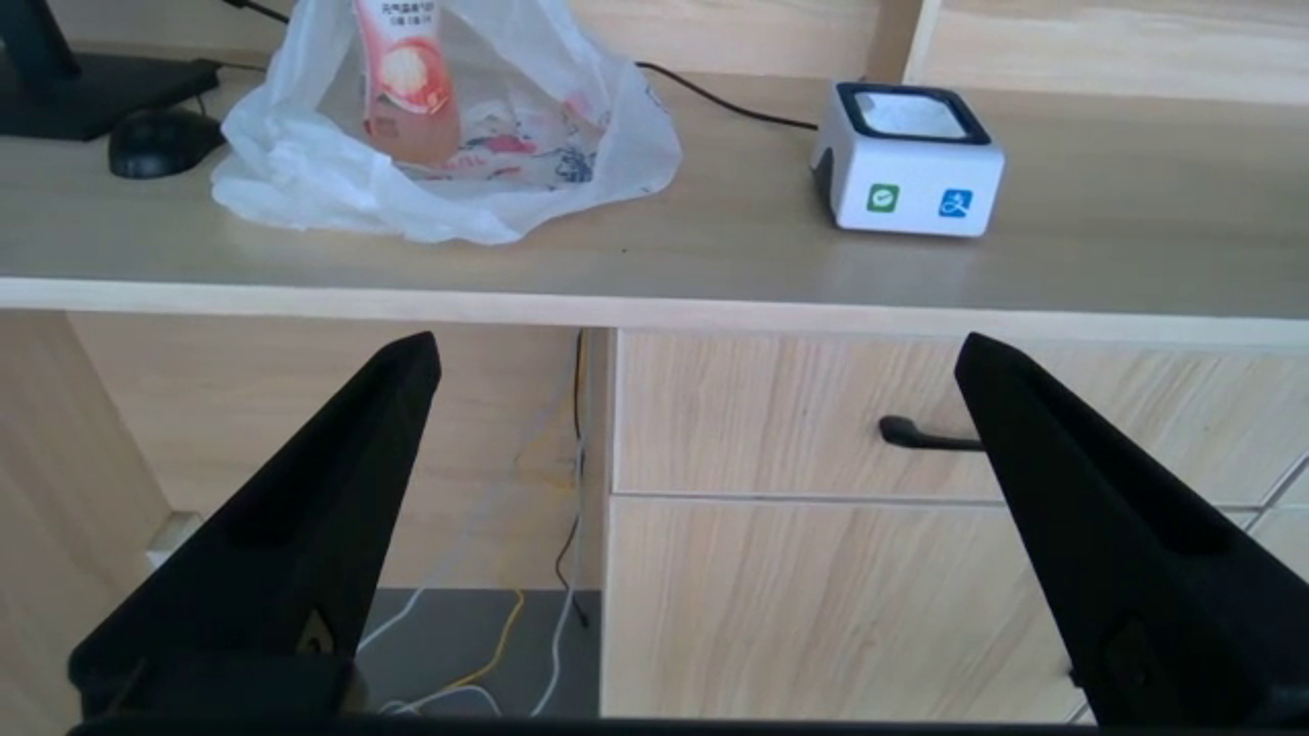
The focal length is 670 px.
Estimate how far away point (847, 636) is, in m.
0.53
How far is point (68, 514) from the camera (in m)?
0.92
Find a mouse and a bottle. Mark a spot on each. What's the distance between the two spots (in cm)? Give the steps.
Mouse: at (160, 140), depth ≈ 44.4 cm
Bottle: at (412, 111), depth ≈ 44.9 cm
Gap in the image plane ≈ 16.8 cm
Depth gap = 44.9 − 44.4 = 0.5 cm
Straight-line distance = √(gap in the image plane² + depth gap²) = √(16.8² + 0.5²) = 16.8 cm
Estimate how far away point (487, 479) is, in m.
1.07
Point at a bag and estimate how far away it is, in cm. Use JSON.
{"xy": [569, 150], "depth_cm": 50.1}
